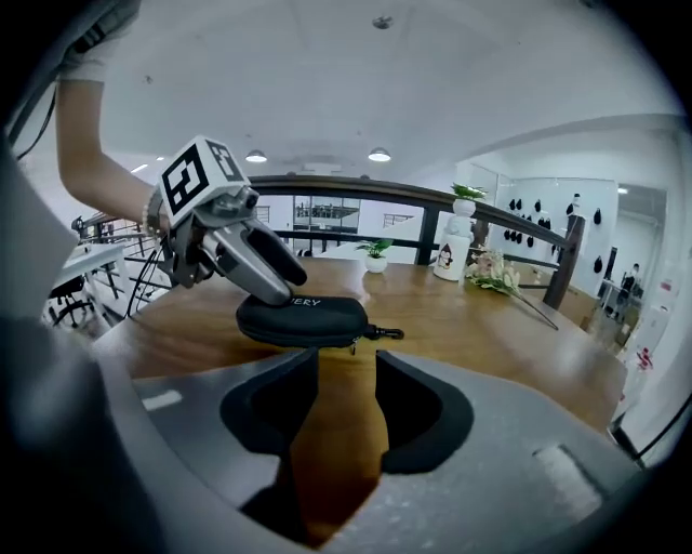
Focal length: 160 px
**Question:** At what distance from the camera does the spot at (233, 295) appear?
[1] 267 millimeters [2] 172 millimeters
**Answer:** 1

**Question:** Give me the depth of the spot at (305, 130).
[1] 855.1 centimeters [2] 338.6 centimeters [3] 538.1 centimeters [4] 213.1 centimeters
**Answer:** 2

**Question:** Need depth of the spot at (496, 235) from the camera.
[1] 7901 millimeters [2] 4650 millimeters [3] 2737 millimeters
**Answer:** 3

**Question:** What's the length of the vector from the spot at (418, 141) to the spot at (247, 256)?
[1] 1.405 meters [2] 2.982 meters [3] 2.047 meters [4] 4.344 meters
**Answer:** 4

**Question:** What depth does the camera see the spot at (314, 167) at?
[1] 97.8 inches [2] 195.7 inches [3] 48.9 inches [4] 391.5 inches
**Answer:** 2

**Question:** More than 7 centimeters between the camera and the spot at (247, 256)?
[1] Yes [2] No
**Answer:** 1

